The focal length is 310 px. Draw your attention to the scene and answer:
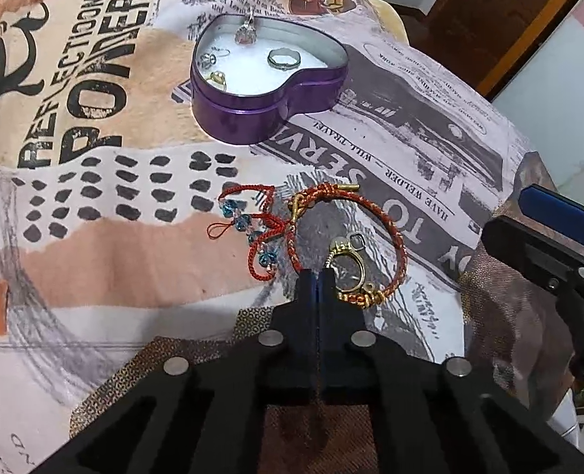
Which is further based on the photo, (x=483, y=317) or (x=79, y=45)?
(x=79, y=45)

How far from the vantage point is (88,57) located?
152 mm

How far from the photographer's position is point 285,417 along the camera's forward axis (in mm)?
101

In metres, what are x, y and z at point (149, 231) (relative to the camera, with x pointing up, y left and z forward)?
(0.001, 0.064, 0.126)

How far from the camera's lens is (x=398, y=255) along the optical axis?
145 millimetres

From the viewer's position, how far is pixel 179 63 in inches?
7.12

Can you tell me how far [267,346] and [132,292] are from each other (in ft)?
0.200

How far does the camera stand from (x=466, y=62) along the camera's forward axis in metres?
1.431

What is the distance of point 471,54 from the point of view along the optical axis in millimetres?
1369

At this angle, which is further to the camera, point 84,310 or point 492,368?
point 492,368

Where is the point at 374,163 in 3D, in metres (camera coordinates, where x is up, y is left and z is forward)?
(0.042, -0.046, 0.165)

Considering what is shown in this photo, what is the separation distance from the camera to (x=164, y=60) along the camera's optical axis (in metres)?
0.175

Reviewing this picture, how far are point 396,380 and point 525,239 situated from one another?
3.11 inches

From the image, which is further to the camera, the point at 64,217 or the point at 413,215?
the point at 413,215

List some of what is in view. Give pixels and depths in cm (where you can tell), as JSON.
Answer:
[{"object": "purple heart-shaped tin", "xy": [268, 111], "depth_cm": 14.6}, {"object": "silver ring", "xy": [284, 57]}, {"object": "printed bedspread", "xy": [70, 269], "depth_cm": 9.7}, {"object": "gold ring", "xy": [347, 269]}, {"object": "red cord bracelet", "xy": [392, 229]}]

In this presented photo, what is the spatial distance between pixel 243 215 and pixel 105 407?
0.335 ft

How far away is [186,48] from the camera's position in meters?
0.188

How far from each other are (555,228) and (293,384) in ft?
0.473
